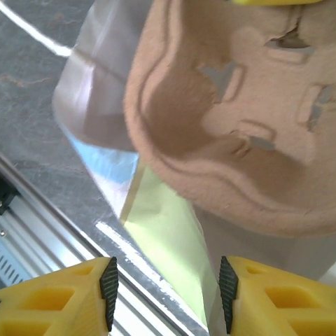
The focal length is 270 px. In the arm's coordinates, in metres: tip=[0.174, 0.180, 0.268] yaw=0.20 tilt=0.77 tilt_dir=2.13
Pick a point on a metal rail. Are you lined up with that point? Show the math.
Metal rail: at (45, 238)
Going straight down, the gripper lands at: (237, 246)
Gap right in the picture ~ -0.286 m
Gap up in the picture ~ 0.009 m
Picture right, in the arm's axes = (cos(yaw), sin(yaw)) = (cos(0.20), sin(0.20)) = (0.980, 0.199)
Picture up, in the arm's axes = (-sin(yaw), cos(yaw)) = (-0.199, 0.980)
Move = gap right * picture right + gap up * picture up = -0.286 * (0.980, 0.199) + 0.009 * (-0.199, 0.980) = (-0.282, -0.048) m
New position = tip + move = (0.174, 0.180) + (-0.282, -0.048) = (-0.108, 0.132) m
Length of the move = sqrt((-0.282)**2 + (-0.048)**2) = 0.286 m
Lined up (within 0.02 m)? 0.286 >= 0.02, so no
